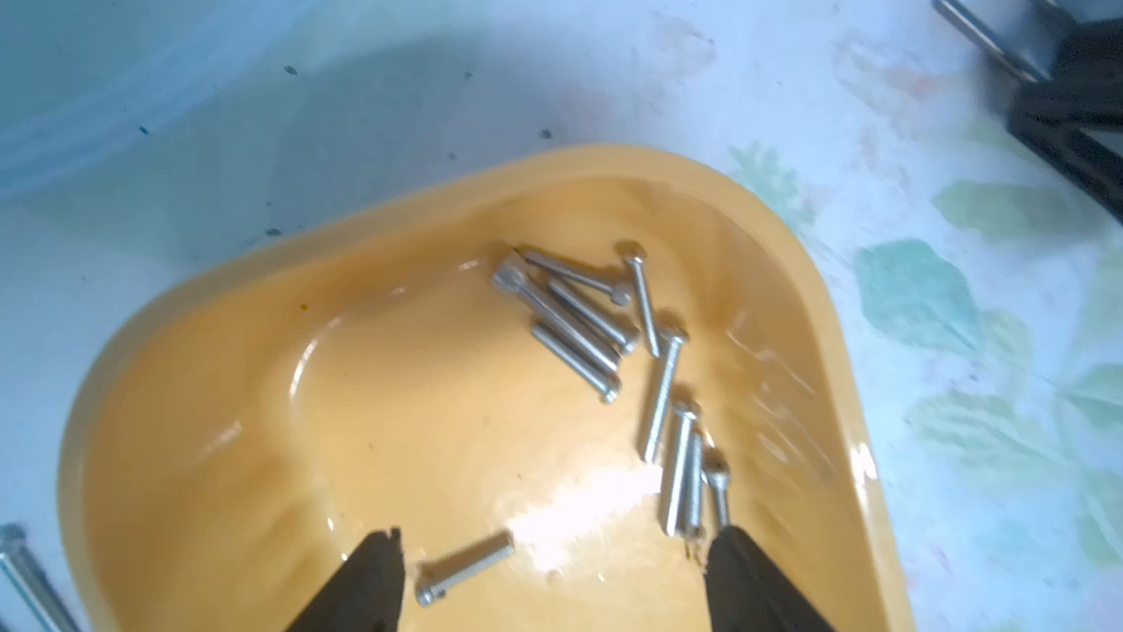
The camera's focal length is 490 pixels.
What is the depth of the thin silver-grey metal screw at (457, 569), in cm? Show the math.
Real size ≈ 3.7 cm
Opposite edges: (415, 593), (513, 539)
Size in pixels = √((513 - 415)² + (593 - 539)²) = 112 px
Distance from the camera = focal length × real size / size in pixels = 490 × 3.7 / 112 = 16.2 cm
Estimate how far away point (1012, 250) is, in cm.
15.9
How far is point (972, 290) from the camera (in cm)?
16.1
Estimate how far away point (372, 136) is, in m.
0.15
